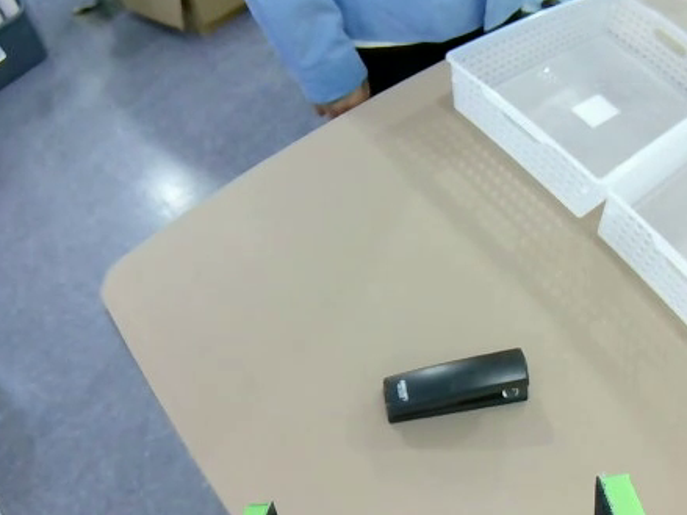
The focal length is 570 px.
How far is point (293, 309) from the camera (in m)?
0.51
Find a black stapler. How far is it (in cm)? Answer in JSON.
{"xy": [481, 381], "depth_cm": 43.3}
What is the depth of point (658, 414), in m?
0.47
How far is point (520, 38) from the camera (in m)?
0.57
